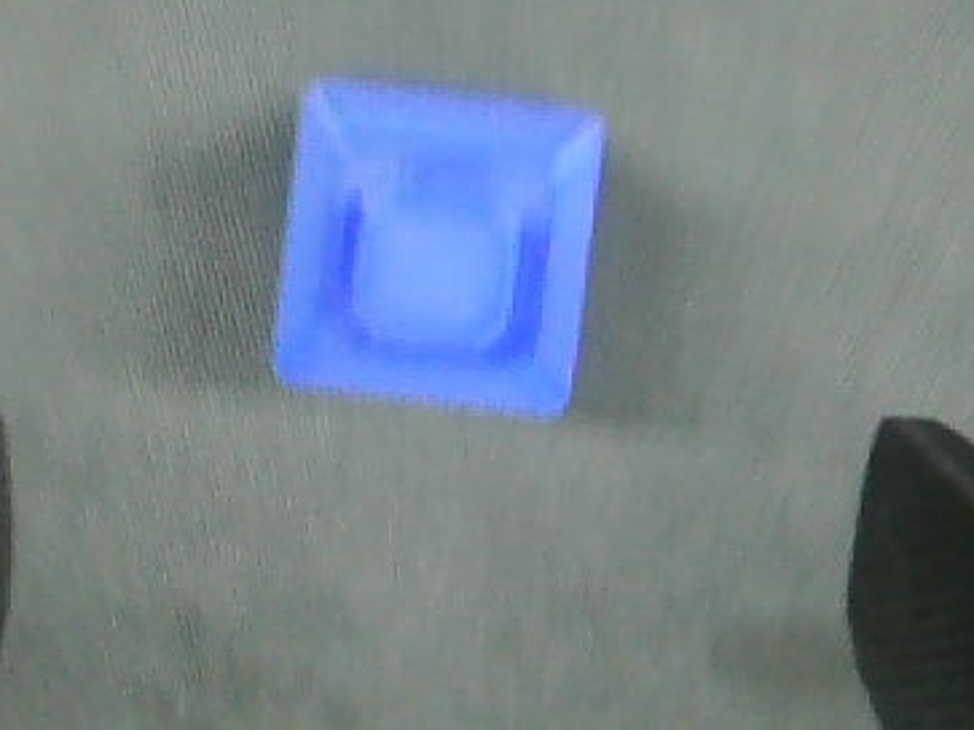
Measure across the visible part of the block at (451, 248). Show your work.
Real span ≈ 4.4 cm
Endpoints: (288, 228), (586, 265)
Span in the image = √((586 - 288)² + (265 - 228)²) = 300 px
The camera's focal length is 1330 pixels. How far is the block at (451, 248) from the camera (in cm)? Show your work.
Distance = focal length · real span / span in the image = 1330 · 4.4 / 300 = 19.5 cm
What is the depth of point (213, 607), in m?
0.272
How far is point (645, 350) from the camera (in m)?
0.266
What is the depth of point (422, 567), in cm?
27.0
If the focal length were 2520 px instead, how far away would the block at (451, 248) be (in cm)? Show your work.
Distance = focal length · real span / span in the image = 2520 · 4.4 / 300 = 37.0 cm
